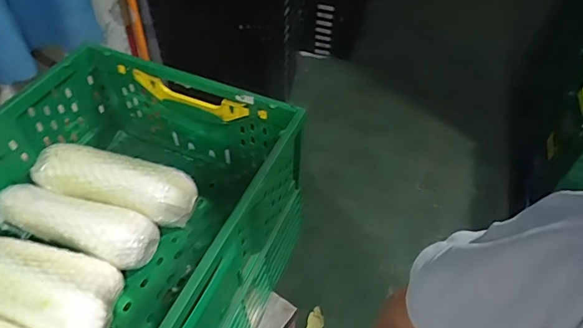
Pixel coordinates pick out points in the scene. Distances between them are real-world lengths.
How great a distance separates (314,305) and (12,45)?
1025 mm

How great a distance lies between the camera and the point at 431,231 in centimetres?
161.7

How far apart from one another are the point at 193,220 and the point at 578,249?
25.90 inches

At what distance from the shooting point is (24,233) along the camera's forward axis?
26.12 inches

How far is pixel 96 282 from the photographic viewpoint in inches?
24.35

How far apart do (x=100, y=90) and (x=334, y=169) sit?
100.6 cm

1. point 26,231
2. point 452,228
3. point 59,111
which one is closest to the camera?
point 26,231

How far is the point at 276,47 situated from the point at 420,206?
78.2cm

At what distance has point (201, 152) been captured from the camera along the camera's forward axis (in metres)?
0.835

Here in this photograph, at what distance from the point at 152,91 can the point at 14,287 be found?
1.148 ft

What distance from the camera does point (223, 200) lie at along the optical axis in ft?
2.593

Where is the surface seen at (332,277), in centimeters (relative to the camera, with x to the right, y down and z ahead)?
(13.3, 36.7, 143.1)

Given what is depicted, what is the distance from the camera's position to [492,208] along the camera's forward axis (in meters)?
1.643

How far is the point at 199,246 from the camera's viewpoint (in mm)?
735

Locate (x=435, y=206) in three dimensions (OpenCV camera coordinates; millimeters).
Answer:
(541, 161, 1637)

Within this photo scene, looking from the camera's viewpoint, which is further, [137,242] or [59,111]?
[59,111]

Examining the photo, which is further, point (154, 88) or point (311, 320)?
point (311, 320)

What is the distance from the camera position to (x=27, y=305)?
22.53 inches

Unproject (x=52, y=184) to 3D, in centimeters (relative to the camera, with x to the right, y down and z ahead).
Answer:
(-36.5, 3.1, 69.3)

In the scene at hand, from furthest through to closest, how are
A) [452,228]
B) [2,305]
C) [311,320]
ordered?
[452,228]
[311,320]
[2,305]

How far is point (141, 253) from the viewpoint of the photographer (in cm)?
65.4

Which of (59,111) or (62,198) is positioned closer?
(62,198)

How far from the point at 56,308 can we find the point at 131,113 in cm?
37.5
